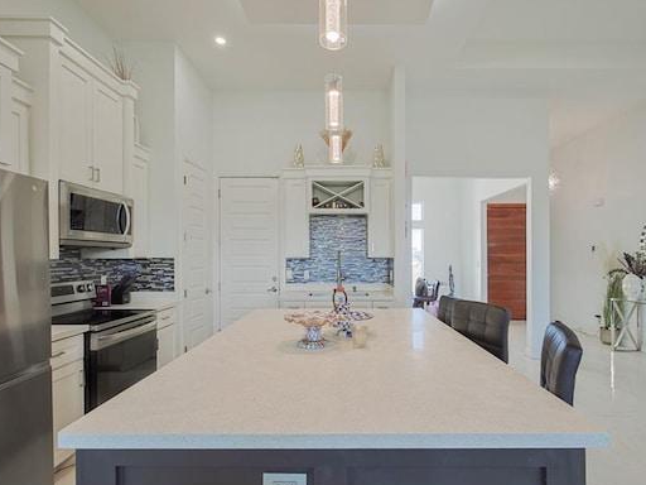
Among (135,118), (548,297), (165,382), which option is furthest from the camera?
(548,297)

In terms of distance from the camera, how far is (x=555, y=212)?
22.1 feet

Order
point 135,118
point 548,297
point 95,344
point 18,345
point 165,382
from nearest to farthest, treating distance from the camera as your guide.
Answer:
point 165,382 < point 18,345 < point 95,344 < point 135,118 < point 548,297

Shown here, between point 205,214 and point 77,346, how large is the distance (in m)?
2.45

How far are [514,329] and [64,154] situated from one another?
649 cm

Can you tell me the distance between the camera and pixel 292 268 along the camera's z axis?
4866mm

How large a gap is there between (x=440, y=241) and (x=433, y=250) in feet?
0.82

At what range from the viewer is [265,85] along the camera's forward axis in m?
4.71

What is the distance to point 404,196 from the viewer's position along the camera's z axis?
427cm

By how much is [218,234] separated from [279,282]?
951 mm

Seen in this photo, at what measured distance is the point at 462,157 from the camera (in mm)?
4648

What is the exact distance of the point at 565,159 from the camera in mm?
6483

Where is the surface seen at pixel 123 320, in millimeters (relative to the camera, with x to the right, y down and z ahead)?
(-1364, 534, 2747)

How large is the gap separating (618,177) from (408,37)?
3.81 meters

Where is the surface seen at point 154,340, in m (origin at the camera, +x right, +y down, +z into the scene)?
(-1.33, 0.78, 3.16)

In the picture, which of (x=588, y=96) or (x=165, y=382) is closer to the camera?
(x=165, y=382)

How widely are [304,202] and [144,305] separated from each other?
2.00m

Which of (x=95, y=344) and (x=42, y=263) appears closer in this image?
(x=42, y=263)

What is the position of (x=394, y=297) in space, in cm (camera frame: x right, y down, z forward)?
(79, 60, 422)

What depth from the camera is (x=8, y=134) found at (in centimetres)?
214

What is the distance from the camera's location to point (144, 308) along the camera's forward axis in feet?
10.6

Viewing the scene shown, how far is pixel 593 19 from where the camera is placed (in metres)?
3.41

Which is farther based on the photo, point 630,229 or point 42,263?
point 630,229
